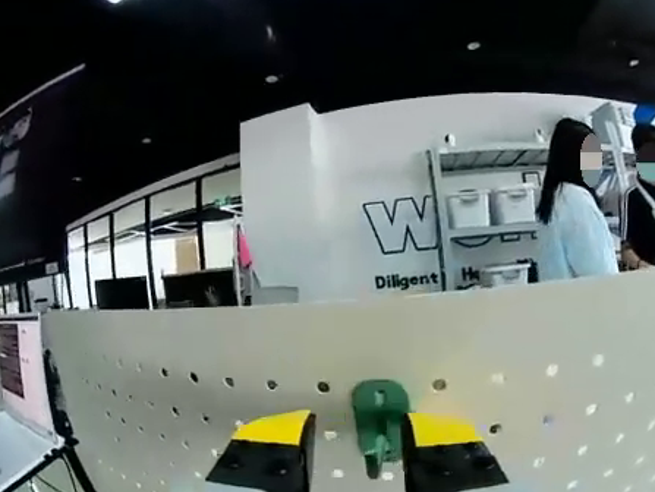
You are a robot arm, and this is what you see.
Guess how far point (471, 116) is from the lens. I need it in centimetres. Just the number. 236.7
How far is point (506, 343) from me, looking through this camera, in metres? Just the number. 0.105
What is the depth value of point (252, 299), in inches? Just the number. 105.3
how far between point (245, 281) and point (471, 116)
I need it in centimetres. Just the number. 249.7
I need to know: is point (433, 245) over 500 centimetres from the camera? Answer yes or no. no
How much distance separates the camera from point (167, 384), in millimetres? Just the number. 158
